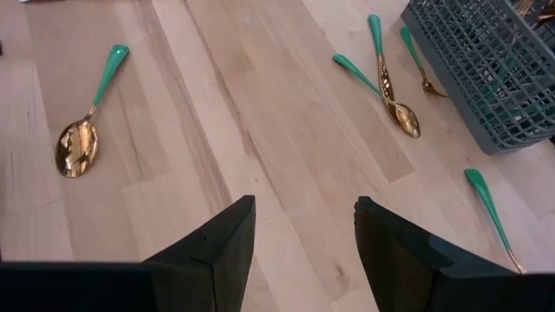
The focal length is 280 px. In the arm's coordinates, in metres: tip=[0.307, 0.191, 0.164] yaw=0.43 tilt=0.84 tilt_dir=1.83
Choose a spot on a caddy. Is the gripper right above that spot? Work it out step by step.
Caddy: at (494, 70)
Spot straight below the gripper: (255, 259)
Gap right in the picture ~ 0.308 m
Gap up in the picture ~ 0.242 m
Picture right, in the arm's axes = (cos(yaw), sin(yaw)) = (cos(0.43), sin(0.43)) = (0.909, 0.417)
Picture up, in the arm's axes = (-sin(yaw), cos(yaw)) = (-0.417, 0.909)
Move = gap right * picture right + gap up * picture up = 0.308 * (0.909, 0.417) + 0.242 * (-0.417, 0.909) = (0.179, 0.348) m
Target = tip + move = (0.307, 0.191) + (0.179, 0.348) = (0.486, 0.539) m
Length of the move = sqrt(0.179**2 + 0.348**2) = 0.391 m
Lined up (within 0.02 m)? 0.391 >= 0.02, so no
